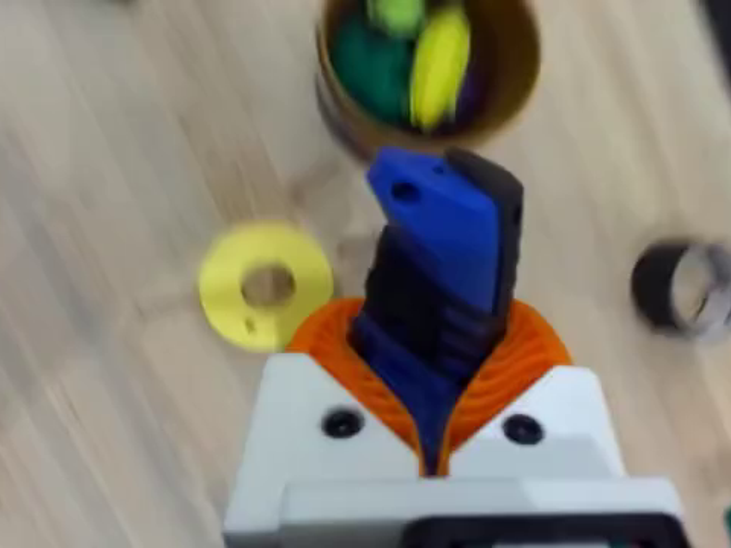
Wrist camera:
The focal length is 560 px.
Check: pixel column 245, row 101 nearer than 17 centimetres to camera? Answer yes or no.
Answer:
No
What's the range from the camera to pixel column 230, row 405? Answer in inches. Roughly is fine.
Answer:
The camera is 16 inches from pixel column 230, row 405.
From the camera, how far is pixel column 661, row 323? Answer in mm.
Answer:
Depth: 456 millimetres.
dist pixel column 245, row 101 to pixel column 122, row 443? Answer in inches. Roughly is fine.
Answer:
The distance is about 10 inches.
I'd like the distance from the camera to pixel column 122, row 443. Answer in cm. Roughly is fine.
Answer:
The camera is 39 centimetres from pixel column 122, row 443.
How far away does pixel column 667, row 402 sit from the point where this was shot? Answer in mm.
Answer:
It's roughly 492 millimetres from the lens.
